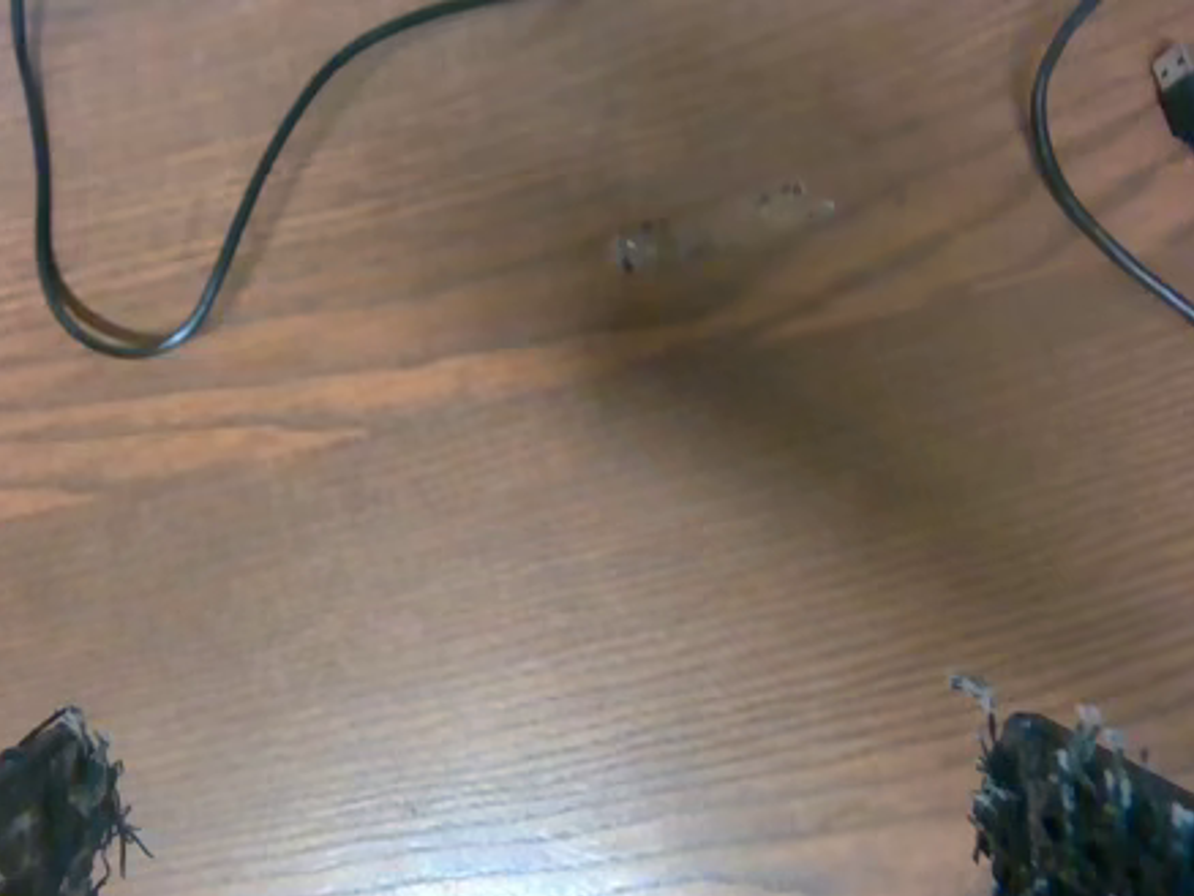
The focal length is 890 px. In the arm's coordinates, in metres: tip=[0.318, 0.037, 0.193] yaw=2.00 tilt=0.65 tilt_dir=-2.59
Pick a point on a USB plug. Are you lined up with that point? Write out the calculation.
USB plug: at (1184, 88)
Going straight down, the gripper lands at: (583, 723)
Gap right in the image: about 0.208 m
Gap up in the image: about 0.213 m
Image right, in the arm's axes = (cos(yaw), sin(yaw)) = (cos(2.00), sin(2.00)) = (-0.416, 0.909)
Image up, in the arm's axes = (-sin(yaw), cos(yaw)) = (-0.909, -0.416)
Move = gap right * image right + gap up * image up = 0.208 * (-0.416, 0.909) + 0.213 * (-0.909, -0.416) = (-0.280, 0.100) m
Goal = tip + move = (0.318, 0.037) + (-0.280, 0.100) = (0.038, 0.137) m
Length of the move = sqrt((-0.280)^2 + 0.100^2) = 0.297 m
Lined up (within 0.02 m)? 0.297 >= 0.02, so no
